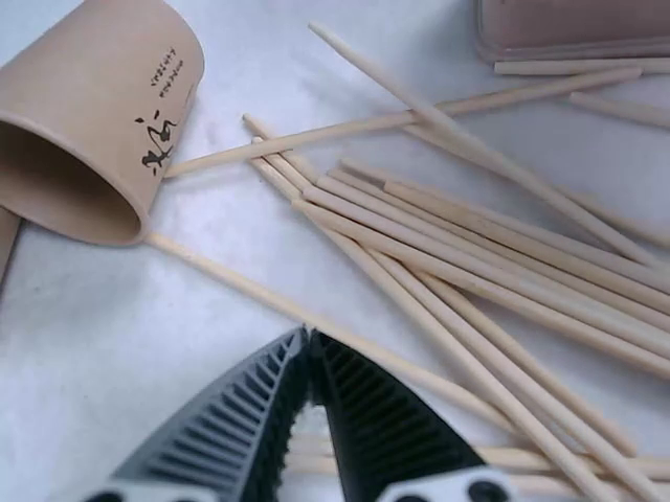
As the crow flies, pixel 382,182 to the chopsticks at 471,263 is 48 millimetres.
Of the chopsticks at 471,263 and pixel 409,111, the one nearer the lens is the chopsticks at 471,263.
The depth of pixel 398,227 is 173 millimetres.
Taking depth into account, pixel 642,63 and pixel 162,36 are 183 millimetres apart.
